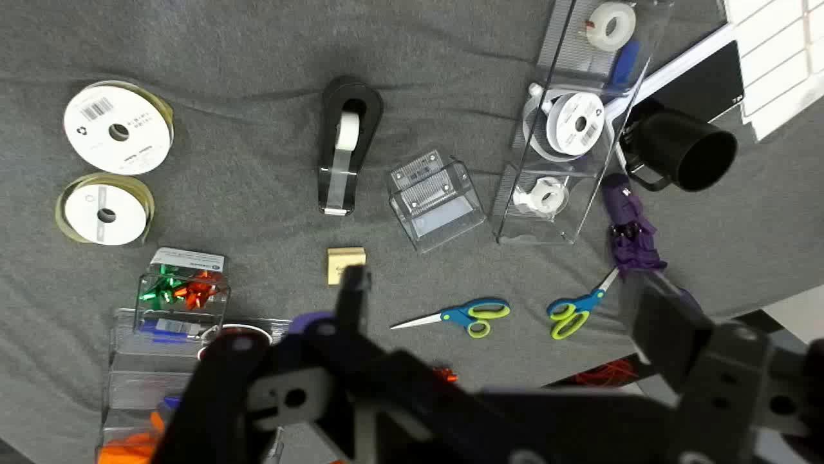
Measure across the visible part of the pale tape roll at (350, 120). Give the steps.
Real size: about 4.3 cm
Edges: (345, 150), (350, 112)
Size in pixels = sqrt((350 - 345)^2 + (150 - 112)^2) = 38 px
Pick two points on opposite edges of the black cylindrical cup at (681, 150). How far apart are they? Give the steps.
Real size: about 8.9 cm
Edges: (671, 182), (693, 117)
Size in pixels = sqrt((693 - 671)^2 + (182 - 117)^2) = 69 px
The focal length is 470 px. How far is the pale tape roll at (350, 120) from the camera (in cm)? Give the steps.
Depth = focal length * real size / size in pixels = 470 * 4.3 / 38 = 53.2 cm
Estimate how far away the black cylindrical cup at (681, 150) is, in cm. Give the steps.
Depth = focal length * real size / size in pixels = 470 * 8.9 / 69 = 60.6 cm
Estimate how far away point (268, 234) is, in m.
0.651
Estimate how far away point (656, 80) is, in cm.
65.0
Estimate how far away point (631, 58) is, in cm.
62.7
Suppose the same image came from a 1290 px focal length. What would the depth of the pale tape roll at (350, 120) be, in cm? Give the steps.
Depth = focal length * real size / size in pixels = 1290 * 4.3 / 38 = 146.0 cm
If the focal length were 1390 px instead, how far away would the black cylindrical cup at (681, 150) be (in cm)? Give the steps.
Depth = focal length * real size / size in pixels = 1390 * 8.9 / 69 = 179.3 cm
